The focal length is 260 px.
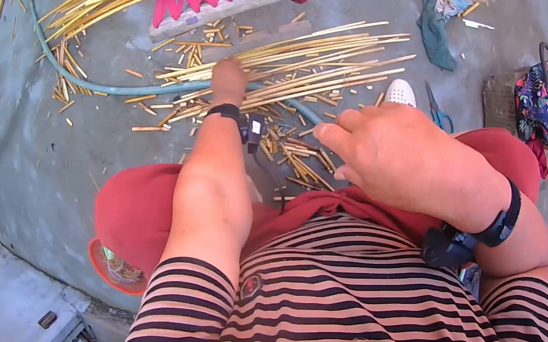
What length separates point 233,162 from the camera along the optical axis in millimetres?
352

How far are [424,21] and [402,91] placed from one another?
0.734 ft

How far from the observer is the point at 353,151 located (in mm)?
196

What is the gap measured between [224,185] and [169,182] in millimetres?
78

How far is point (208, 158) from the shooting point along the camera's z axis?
1.063 feet

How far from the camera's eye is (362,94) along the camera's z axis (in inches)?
24.18

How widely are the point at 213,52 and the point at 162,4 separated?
0.28 metres

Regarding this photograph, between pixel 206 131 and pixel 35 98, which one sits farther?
pixel 35 98

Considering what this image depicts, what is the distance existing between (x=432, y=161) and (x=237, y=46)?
1.777 ft

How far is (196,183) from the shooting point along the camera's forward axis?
0.29m

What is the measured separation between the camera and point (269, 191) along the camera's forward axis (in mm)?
707

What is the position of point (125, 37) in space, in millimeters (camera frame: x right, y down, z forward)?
(-435, -387, 592)

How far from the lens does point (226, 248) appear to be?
0.25 meters

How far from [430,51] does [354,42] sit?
0.23m

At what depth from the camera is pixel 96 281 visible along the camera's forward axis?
0.93m

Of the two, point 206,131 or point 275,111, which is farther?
point 275,111

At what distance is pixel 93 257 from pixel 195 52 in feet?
2.59

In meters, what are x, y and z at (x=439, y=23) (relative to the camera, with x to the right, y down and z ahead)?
(0.460, -0.385, 0.508)

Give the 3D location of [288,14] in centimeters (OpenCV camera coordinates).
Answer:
(4.2, -38.5, 55.2)

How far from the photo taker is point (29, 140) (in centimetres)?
71.5
